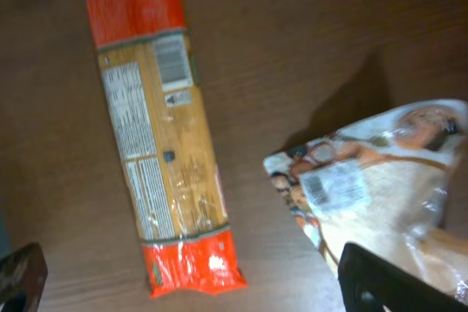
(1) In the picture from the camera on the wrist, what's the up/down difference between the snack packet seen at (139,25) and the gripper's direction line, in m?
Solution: Up 0.071 metres
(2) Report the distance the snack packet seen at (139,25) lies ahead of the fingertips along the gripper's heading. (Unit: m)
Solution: 0.192 metres
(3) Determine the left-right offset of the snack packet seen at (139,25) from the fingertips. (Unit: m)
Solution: Left 0.049 metres
